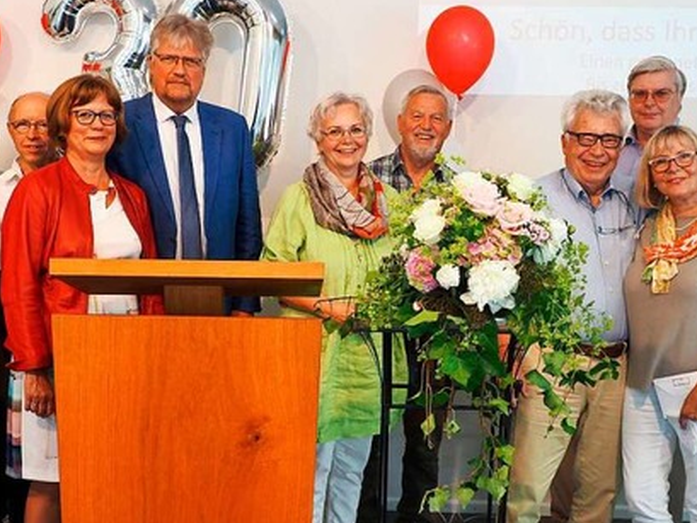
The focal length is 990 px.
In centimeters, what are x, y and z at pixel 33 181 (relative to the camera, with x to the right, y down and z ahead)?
(-85, -22, 262)

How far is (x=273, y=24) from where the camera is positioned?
3.87 metres

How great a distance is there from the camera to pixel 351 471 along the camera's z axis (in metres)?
3.22

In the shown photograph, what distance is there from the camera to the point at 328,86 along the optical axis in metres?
4.18

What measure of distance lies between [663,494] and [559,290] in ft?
3.68

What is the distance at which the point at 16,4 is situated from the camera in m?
4.12

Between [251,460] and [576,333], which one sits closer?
[251,460]

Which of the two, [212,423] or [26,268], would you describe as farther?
[26,268]

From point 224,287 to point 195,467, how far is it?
38cm

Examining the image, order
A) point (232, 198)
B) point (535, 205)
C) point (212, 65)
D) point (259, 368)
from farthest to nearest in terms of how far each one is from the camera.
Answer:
point (212, 65) → point (232, 198) → point (535, 205) → point (259, 368)

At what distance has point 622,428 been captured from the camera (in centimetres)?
315

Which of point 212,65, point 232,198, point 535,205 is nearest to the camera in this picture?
point 535,205

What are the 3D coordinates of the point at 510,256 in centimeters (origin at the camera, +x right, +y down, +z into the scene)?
(35, -1, 218)

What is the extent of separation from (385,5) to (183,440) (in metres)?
2.68

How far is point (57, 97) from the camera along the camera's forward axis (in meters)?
2.67

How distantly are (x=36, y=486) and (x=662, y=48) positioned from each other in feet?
9.99

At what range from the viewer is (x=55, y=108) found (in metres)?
2.68

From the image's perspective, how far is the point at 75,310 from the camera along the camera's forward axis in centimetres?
258

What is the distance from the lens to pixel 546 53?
13.8ft

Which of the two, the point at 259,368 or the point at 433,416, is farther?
the point at 433,416

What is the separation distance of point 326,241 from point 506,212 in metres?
0.95

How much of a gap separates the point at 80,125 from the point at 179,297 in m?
0.85

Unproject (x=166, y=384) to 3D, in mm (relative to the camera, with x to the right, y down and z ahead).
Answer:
(-360, 242, 1923)
